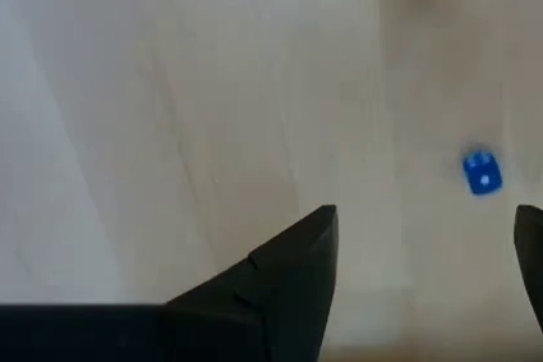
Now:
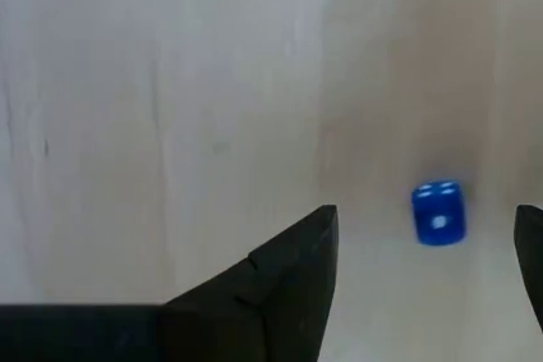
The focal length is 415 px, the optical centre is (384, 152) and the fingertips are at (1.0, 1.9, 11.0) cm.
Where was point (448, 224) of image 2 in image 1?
[491, 181]
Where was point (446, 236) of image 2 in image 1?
[490, 187]
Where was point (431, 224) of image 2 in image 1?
[480, 181]
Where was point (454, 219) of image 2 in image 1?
[494, 177]
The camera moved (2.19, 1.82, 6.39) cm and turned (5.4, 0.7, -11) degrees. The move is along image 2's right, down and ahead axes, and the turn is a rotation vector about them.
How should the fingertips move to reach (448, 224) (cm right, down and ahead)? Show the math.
In image 1: (491, 181)
Lens distortion: small
With the camera's turn undone = (491, 181) rotated by (-5.4, -0.7, 11) degrees = (476, 240)
Parallax in x = 476 − 448 = 28 px
Pixels from centre = 476 − 384 = 92 px
Depth = (focal length × move right − pixels from centre × move ahead) ÷ parallax = (415 × 2.19 − 92 × 6.39) ÷ 28 = (908.85 − 587.88) ÷ 28 = 320.97 ÷ 28 = 11.5 cm
Right of the camera = (x − centre x) × depth ÷ focal length = (448 − 384) × 11.5 ÷ 415 = 1.8 cm
Down from the camera = (y − centre y) × depth ÷ focal length = (224 − 152) × 11.5 ÷ 415 = 2.0 cm
Offset = (right, down, depth) − fingertips = (1.8, 2.0, 11.5) − (1.0, 1.9, 11.0) = (0.8, 0.1, 0.5) cm
Between the fingers? yes
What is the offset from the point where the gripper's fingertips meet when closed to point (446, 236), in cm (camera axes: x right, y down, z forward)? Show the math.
In image 1: (490, 187)
Lens distortion: small
With the camera's turn undone = (490, 187) rotated by (-5.4, -0.7, 11) degrees = (474, 246)
Parallax in x = 474 − 446 = 28 px
Pixels from centre = 474 − 384 = 90 px
Depth = (focal length × move right − pixels from centre × move ahead) ÷ parallax = (415 × 2.19 − 90 × 6.39) ÷ 28 = (908.85 − 575.1) ÷ 28 = 333.75 ÷ 28 = 11.9 cm
Right of the camera = (x − centre x) × depth ÷ focal length = (446 − 384) × 11.9 ÷ 415 = 1.8 cm
Down from the camera = (y − centre y) × depth ÷ focal length = (236 − 152) × 11.9 ÷ 415 = 2.4 cm
Offset = (right, down, depth) − fingertips = (1.8, 2.4, 11.9) − (1.0, 1.9, 11.0) = (0.8, 0.5, 0.9) cm
Between the fingers? maybe
